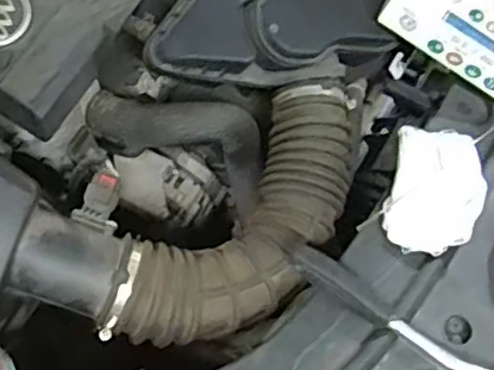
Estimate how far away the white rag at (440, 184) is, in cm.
68.0
